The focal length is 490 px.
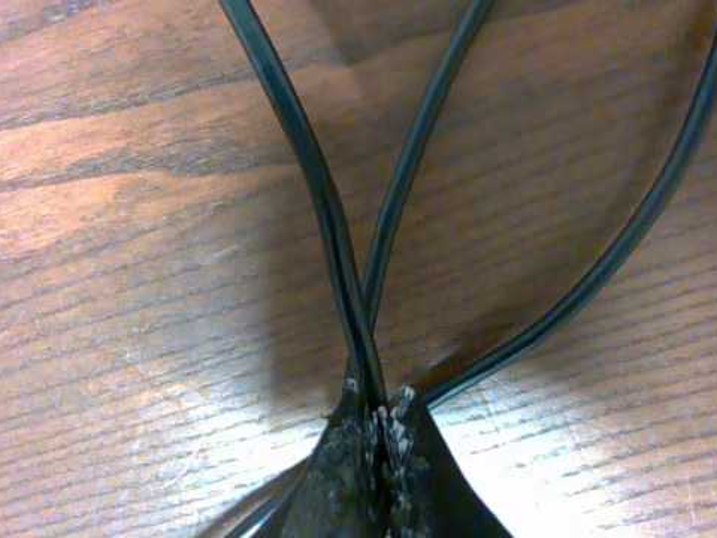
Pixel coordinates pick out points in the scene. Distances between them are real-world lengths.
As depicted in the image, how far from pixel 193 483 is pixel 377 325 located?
0.062m

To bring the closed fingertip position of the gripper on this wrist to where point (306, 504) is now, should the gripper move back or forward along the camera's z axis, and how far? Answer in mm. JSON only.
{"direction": "back", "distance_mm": 32}

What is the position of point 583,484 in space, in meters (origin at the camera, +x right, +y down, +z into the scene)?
(0.054, 0.052, 0.115)

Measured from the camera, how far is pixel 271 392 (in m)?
0.121

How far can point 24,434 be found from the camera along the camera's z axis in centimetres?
12.8

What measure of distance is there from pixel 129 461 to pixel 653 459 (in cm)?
13.0

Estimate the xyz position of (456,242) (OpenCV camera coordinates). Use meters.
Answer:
(0.023, -0.006, 0.114)

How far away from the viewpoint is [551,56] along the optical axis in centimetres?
10.9

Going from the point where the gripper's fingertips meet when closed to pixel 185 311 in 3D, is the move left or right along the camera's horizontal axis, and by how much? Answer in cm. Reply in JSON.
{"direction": "left", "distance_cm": 4.5}

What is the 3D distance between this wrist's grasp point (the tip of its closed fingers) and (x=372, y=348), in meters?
0.024

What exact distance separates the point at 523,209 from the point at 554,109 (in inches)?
0.94

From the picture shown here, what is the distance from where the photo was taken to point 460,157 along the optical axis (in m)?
0.112

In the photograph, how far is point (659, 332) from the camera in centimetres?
11.1

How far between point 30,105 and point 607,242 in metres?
0.143

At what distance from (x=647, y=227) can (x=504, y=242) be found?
3.3 centimetres

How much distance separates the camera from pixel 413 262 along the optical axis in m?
0.115

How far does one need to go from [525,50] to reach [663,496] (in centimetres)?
11.1

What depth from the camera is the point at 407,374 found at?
0.384ft

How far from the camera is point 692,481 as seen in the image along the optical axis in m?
0.113

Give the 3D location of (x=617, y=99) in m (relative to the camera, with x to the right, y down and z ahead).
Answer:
(0.059, -0.039, 0.108)

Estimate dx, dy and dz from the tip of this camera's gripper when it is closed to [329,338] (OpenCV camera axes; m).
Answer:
(-0.010, -0.018, 0.023)

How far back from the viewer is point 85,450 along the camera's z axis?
126 mm
